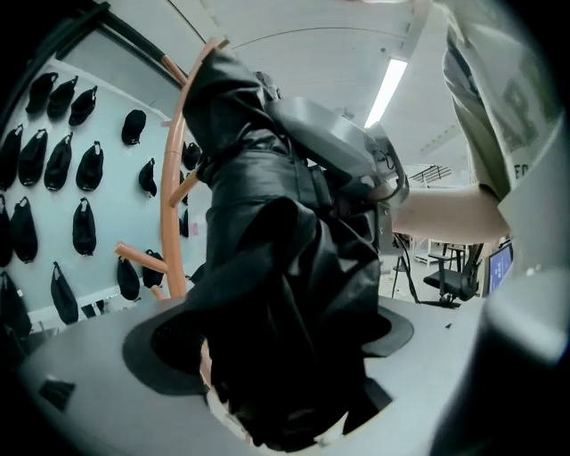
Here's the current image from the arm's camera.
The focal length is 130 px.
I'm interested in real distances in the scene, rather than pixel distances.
- est. distance the point at (x=158, y=238) to the point at (x=392, y=155): 117.7 cm.
- the point at (x=368, y=177) distance to camera: 11.3 cm.
- camera range to the point at (x=207, y=197): 52.4 cm.
